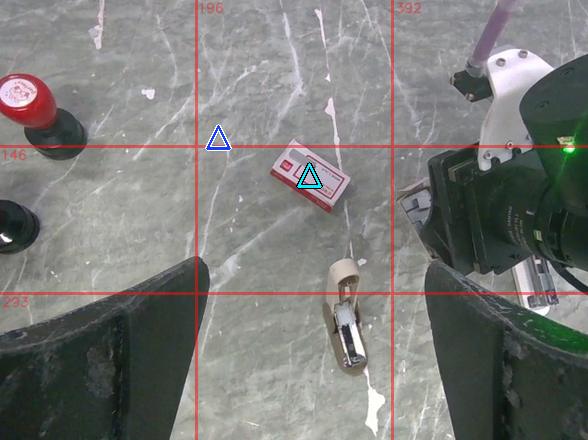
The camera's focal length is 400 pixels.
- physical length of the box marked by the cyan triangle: 7.0 centimeters.
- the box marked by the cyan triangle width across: 4.0 centimeters.
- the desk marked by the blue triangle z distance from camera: 38.5 centimeters.
